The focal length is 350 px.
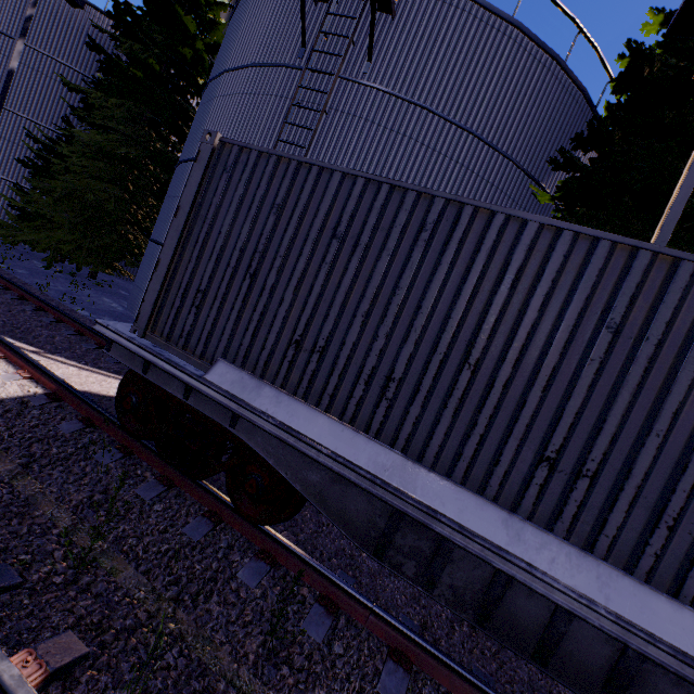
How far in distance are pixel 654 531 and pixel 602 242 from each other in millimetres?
2227

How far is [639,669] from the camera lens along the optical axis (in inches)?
96.1

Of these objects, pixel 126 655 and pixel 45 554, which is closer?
pixel 126 655

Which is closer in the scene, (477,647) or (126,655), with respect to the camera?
(126,655)

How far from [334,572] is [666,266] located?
14.0ft

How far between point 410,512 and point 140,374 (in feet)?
11.4

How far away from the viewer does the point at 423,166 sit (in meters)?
9.66

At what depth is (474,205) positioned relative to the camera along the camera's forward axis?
10.3ft

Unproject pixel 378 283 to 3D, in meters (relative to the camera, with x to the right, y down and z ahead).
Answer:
(0.31, -0.62, 3.39)

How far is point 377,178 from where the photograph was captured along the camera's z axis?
3459mm

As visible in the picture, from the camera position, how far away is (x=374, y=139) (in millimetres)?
9570

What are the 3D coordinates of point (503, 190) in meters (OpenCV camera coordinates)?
(4.64, -4.64, 10.28)

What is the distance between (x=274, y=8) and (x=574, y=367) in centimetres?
1379

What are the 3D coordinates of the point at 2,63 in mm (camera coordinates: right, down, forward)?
(-16216, -13356, 16344)

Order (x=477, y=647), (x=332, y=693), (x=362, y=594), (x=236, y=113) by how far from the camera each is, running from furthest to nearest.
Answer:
1. (x=236, y=113)
2. (x=477, y=647)
3. (x=362, y=594)
4. (x=332, y=693)

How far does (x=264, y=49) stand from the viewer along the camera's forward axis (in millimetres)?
10672

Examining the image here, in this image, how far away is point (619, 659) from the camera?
2486mm

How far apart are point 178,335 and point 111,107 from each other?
16.2 m

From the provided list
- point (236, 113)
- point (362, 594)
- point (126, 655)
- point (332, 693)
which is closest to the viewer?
point (126, 655)

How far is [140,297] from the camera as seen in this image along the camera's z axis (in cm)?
1242

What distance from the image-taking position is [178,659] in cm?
254

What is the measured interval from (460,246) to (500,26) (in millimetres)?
10484
